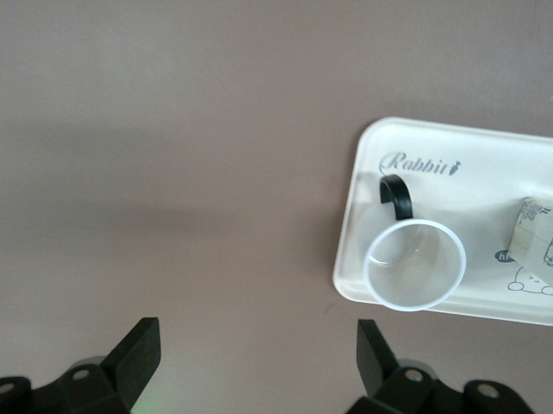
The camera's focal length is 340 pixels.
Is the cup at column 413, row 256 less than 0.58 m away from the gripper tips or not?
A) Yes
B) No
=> A)
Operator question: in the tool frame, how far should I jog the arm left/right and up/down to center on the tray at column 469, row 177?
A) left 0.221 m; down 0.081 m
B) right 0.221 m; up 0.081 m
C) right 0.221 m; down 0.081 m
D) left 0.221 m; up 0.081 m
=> B)
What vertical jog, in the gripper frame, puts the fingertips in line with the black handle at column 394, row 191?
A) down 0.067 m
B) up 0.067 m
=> B)
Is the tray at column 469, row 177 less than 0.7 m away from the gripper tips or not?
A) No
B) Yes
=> B)
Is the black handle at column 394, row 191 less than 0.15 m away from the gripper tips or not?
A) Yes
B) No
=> B)
